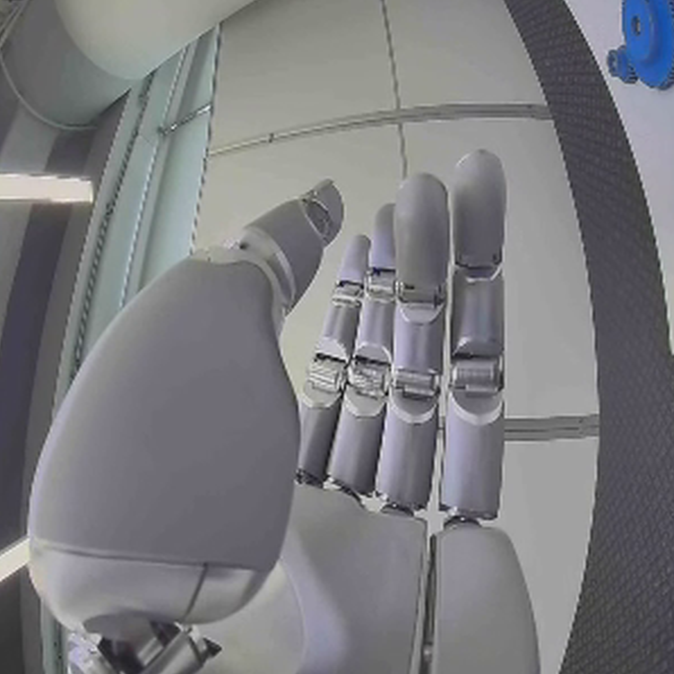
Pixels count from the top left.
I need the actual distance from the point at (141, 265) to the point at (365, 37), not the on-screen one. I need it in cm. Around 166.1 centimeters, point to point.
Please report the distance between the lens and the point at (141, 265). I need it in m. Somewhere near 1.645 meters.
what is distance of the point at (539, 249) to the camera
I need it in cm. Depth: 99.0 centimeters.
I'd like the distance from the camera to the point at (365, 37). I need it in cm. It's 118.6 centimeters away.
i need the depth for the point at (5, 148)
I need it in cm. Estimated at 90.2 centimeters.
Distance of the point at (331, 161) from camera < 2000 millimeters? Yes.
